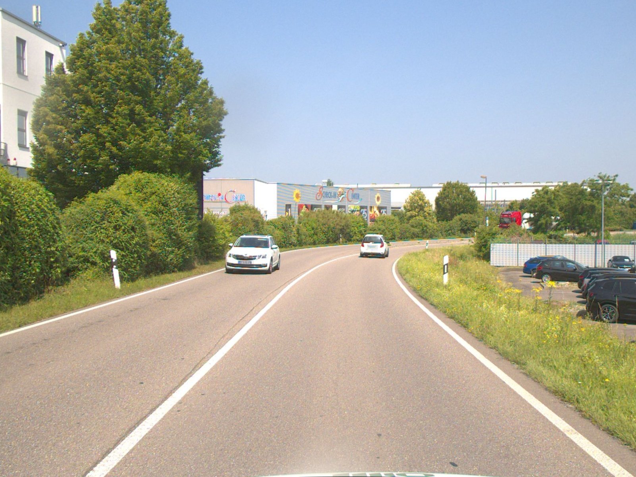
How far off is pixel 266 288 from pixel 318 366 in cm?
1106

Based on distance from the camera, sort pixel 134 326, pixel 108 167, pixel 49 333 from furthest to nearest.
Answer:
pixel 108 167 → pixel 134 326 → pixel 49 333

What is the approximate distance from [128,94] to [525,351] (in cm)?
1983

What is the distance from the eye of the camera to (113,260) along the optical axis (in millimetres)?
17289

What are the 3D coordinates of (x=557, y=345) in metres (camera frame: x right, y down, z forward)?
(3.13, 1.33, 8.25)

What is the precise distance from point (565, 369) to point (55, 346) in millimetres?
6718

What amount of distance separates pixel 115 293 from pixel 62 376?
899 centimetres

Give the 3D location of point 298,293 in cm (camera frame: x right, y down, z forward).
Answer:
(-52, 142, 1752)

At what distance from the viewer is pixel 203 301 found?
15031 mm

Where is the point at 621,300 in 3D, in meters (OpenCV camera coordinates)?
(11.95, 2.34, 24.72)

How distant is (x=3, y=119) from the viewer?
3823 centimetres

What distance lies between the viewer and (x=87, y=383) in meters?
6.90

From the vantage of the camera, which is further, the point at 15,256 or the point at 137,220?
the point at 137,220

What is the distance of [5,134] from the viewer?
126 feet

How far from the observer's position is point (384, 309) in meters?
13.9

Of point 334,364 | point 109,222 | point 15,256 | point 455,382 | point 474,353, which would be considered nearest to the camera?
point 455,382

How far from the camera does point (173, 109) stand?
25.4 m

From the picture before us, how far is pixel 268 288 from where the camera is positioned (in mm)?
18704

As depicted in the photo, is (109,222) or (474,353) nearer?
(474,353)

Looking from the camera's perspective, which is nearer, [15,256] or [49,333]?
[49,333]

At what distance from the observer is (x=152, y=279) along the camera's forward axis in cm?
2030

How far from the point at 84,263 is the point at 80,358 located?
34.0 ft

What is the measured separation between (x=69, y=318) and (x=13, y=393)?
5829 millimetres
